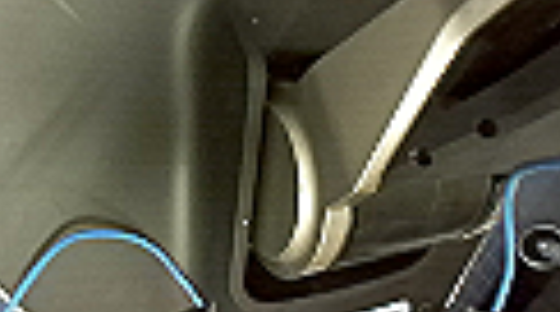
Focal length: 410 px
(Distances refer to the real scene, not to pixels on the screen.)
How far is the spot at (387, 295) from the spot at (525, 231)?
Looks like 106.2 centimeters.
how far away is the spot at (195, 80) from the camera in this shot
About 25.4 centimeters.
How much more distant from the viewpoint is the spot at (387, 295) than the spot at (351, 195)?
About 20.3 centimeters.
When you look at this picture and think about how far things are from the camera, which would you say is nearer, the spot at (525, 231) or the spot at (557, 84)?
The spot at (557, 84) is closer.
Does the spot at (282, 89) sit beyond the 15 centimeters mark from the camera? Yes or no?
Yes
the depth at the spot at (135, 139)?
24.9 centimeters or so.
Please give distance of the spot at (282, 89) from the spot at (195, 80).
It comes to 5.5 centimeters.
